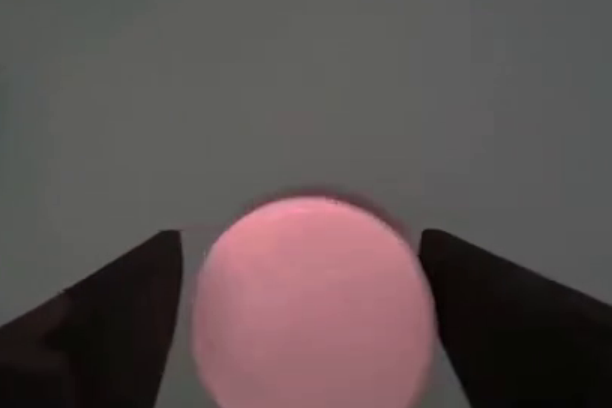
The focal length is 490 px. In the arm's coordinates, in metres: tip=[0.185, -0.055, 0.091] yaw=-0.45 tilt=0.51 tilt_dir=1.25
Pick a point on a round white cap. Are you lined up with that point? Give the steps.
Round white cap: pixel (315, 312)
Where the gripper would land: (302, 254)
Gap right in the image ~ 0.003 m
Gap up in the image ~ -0.012 m
Image right, in the arm's axes = (cos(yaw), sin(yaw)) = (cos(-0.45), sin(-0.45)) = (0.900, -0.435)
Image up, in the arm's axes = (-sin(yaw), cos(yaw)) = (0.435, 0.900)
Move = gap right * image right + gap up * image up = 0.003 * (0.900, -0.435) + (-0.012) * (0.435, 0.900) = (-0.003, -0.012) m
New position = tip + move = (0.185, -0.055) + (-0.003, -0.012) = (0.182, -0.067) m
Distance to move = sqrt((-0.003)**2 + (-0.012)**2) = 0.012 m
Lined up (within 0.02 m)? 0.012 < 0.02, so yes
